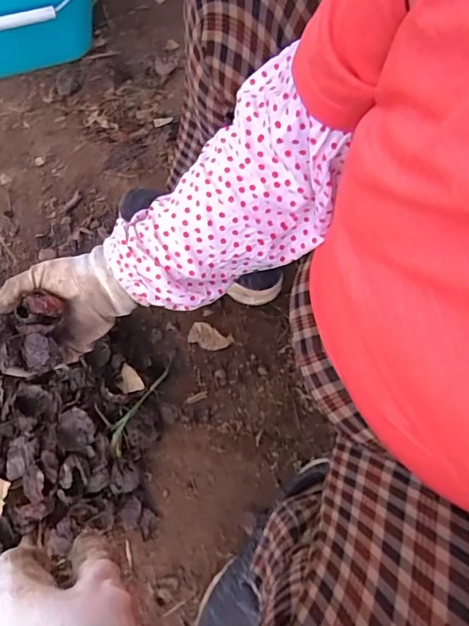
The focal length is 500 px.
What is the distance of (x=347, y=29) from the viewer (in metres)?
0.27

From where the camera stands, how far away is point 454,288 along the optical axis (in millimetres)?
246

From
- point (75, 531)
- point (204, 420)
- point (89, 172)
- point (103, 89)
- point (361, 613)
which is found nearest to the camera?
point (361, 613)

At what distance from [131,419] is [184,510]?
125 mm

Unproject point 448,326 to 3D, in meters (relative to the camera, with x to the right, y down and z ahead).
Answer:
(0.102, 0.005, 0.256)

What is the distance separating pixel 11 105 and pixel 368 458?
0.79 metres

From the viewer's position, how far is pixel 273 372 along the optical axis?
74.4 cm

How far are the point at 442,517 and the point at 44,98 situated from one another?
2.769 feet

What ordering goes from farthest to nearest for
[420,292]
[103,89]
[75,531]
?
[103,89]
[75,531]
[420,292]

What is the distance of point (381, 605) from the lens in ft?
1.03

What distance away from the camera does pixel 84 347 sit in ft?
1.61

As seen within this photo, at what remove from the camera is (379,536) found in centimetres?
35.2

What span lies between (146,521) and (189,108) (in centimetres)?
48.9

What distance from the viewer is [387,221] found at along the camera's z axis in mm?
269

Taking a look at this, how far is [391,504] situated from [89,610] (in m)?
0.21

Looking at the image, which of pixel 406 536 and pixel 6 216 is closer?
pixel 406 536

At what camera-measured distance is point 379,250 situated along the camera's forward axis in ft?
0.94

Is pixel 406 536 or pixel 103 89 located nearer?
pixel 406 536

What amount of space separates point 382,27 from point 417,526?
0.984 ft

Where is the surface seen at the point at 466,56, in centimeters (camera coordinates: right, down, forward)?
(9.8, -10.9, 21.1)

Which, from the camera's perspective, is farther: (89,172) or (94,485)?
(89,172)

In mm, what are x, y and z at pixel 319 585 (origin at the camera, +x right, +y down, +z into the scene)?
(49, 163, 340)

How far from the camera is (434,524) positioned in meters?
0.35
